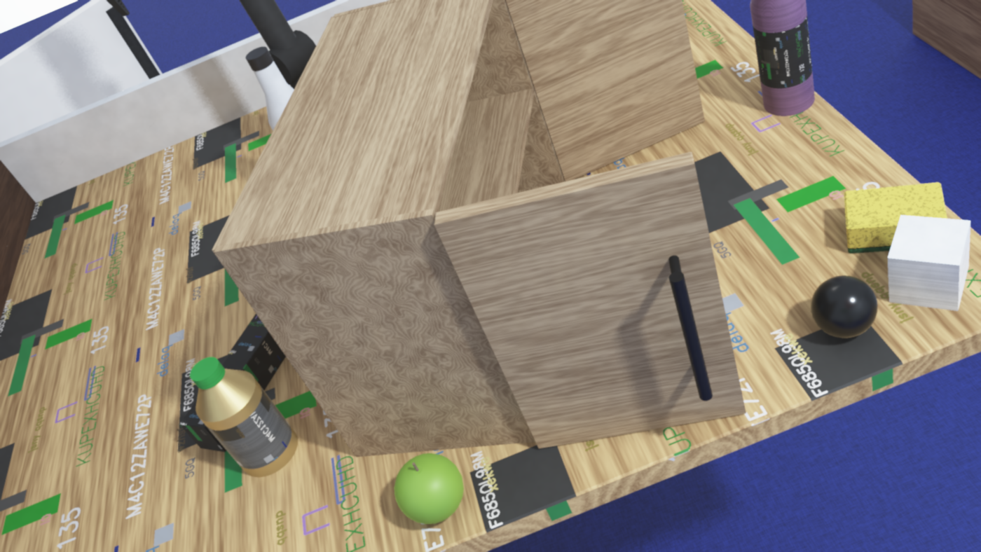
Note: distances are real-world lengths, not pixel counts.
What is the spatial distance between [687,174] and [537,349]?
0.205 m

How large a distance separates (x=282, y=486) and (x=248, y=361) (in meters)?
0.159

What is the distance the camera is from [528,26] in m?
0.989

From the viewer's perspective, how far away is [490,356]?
775 millimetres

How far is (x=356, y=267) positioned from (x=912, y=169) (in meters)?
1.691

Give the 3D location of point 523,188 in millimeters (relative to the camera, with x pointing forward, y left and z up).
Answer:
(1135, -42, 111)

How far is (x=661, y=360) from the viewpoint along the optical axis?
75.5cm

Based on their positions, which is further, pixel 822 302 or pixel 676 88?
pixel 676 88

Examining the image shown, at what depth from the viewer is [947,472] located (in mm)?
1489

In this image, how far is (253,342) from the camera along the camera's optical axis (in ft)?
3.356

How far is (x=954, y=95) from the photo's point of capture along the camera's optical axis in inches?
84.86

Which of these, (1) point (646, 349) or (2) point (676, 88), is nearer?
(1) point (646, 349)

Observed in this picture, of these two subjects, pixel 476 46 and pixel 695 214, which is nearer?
pixel 695 214

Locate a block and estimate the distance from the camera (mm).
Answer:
(928, 262), 786 mm

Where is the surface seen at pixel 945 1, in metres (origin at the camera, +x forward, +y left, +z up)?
(2.175, -1.099, 0.664)

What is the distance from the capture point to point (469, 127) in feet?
3.326

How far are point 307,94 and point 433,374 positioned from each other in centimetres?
30.6

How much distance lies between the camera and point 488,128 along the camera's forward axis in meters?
1.000

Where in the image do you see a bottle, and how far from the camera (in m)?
(243,418), 0.878 m
